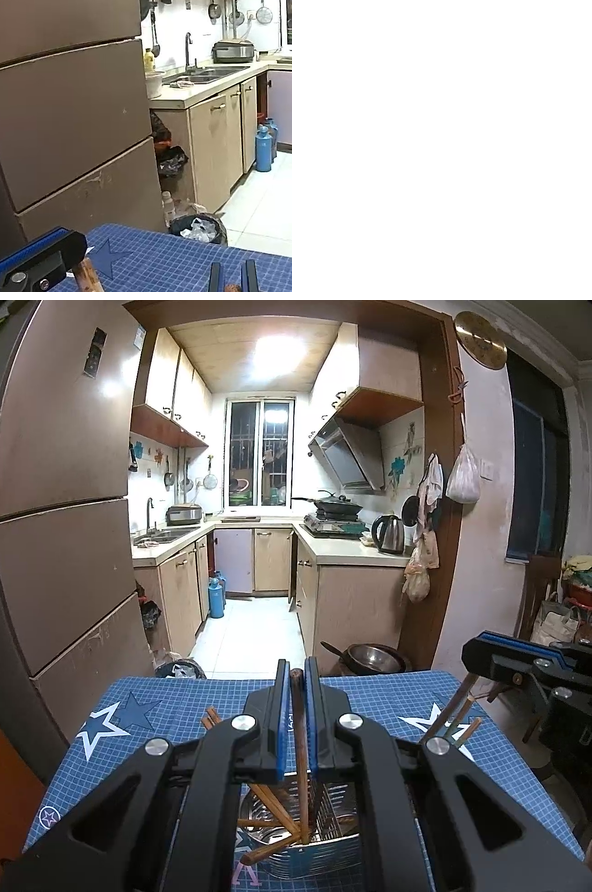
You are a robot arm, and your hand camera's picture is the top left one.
how far away is point column 67, row 84 from the camera in this shot
(Unit: millimetres) Digits only. -> 842
How far is point column 233, row 185 from where the picture was taken? (Unit: millimetres) Digits only. -> 2289
Which is nearer in depth, point column 32, row 256 or point column 142, row 116? -> point column 32, row 256
Judge whether point column 2, row 44 lies more than 1400 millimetres away from the camera. Reply YES or NO. -> NO
Report the depth value at point column 151, row 214. (Unit: millimetres) Digits only. -> 1194
Depth to point column 275, row 218, please. (Unit: millimetres) Digits only. -> 1816
